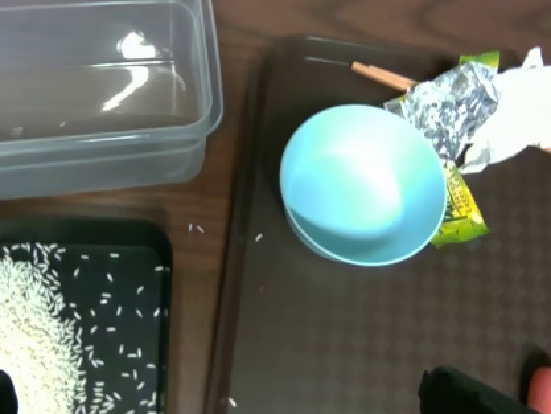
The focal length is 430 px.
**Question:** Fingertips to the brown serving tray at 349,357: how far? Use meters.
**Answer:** 0.248 metres

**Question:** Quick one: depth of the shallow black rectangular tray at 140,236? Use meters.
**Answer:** 0.331 metres

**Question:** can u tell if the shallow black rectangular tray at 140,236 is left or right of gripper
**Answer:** left

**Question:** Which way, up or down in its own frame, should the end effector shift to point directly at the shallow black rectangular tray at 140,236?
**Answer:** down

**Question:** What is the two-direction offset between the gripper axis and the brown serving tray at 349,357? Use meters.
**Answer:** 0.096 metres to the right, then 0.146 metres down

